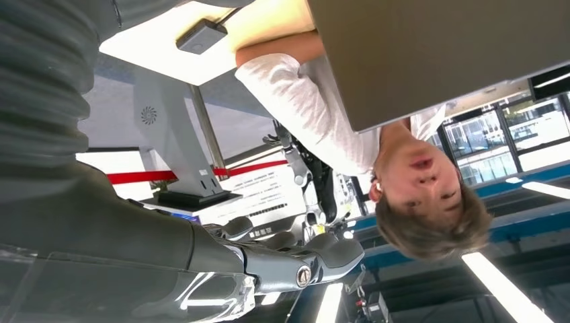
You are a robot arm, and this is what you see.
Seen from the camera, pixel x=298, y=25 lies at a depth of 555 millimetres.
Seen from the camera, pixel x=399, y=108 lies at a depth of 258 millimetres.
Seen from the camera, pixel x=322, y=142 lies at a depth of 596 millimetres.
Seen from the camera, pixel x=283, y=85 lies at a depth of 560 millimetres.
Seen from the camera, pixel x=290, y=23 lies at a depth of 540 millimetres.
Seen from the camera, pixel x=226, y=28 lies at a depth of 483 millimetres.
